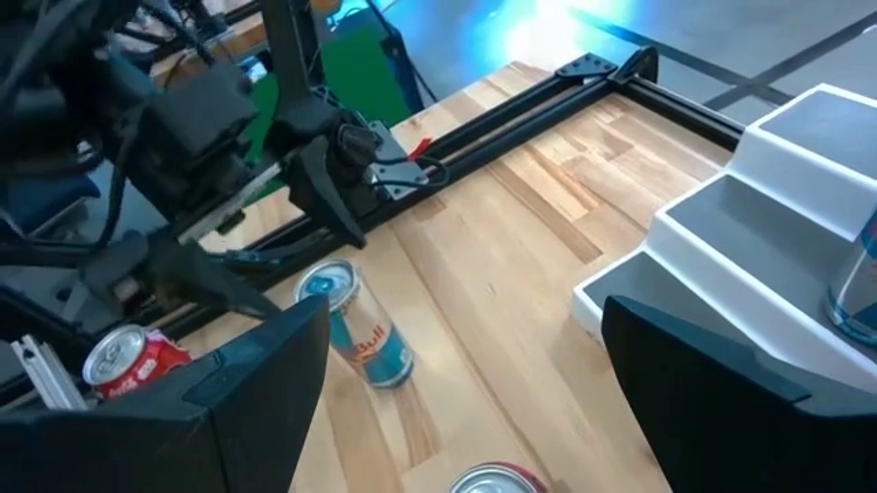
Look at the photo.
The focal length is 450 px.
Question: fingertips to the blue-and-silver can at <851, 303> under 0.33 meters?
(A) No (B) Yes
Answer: B

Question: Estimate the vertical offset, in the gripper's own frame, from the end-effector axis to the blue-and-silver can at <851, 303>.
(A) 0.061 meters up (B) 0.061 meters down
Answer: B

